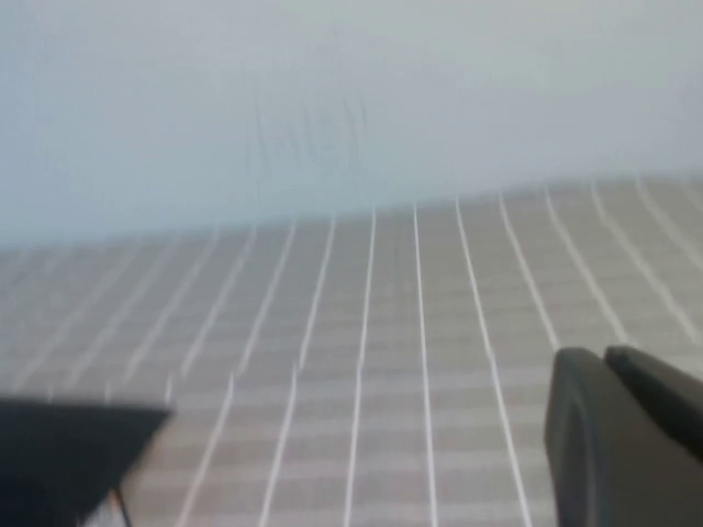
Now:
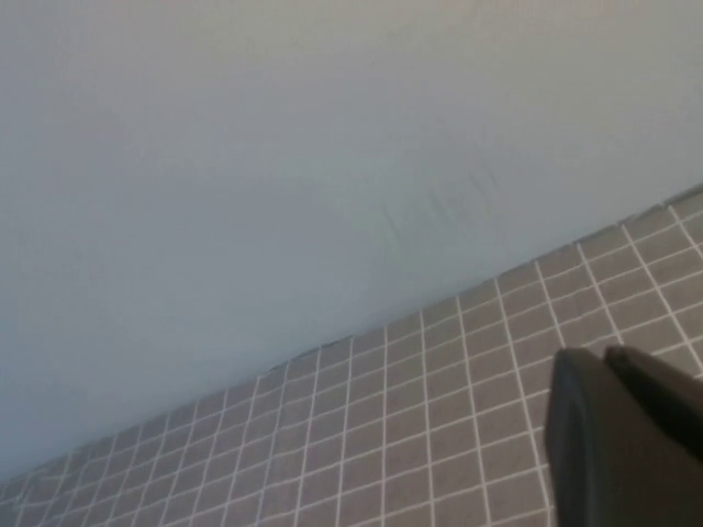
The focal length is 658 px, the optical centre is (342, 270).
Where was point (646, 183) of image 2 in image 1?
[484, 168]
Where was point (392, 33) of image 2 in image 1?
out of view
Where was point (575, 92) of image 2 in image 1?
[451, 53]
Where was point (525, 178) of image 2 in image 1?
[387, 122]
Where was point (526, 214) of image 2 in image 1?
[378, 160]
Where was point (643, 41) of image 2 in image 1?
[518, 28]
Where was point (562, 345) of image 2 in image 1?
[368, 262]
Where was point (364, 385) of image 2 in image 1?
[172, 262]
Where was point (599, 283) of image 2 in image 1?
[418, 232]
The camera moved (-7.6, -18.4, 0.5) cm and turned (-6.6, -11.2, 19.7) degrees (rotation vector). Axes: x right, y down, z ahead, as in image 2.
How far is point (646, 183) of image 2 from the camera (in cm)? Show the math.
Same point in image 1: (484, 168)
Lens distortion: small
Corrected for the turn = (484, 168) rotated by (6.6, 11.2, -19.7) degrees = (569, 12)
Parallax in y = 12 - 183 = -171 px
Pixels from centre = 12 - 270 = -258 px
Depth = (focal length · move down - pixels from centre · move ahead) / parallax = (658 · (-18.4) - (-258) · 0.5) / (-171) = (-12107.2 - (-129)) / (-171) = -11978.2 / (-171) = 70.0 cm
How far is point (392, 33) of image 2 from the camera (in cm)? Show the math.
Same point in image 1: out of view, so can't triangulate
Depth ≈ 61.2 cm
